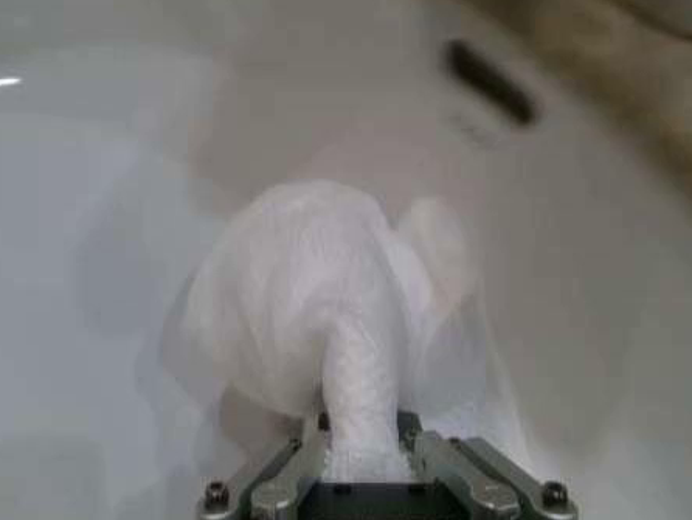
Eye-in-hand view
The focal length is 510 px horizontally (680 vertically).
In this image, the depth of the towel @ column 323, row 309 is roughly 18.3cm.
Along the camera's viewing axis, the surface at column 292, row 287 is 18.9cm out.
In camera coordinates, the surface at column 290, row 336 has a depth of 18.7cm.
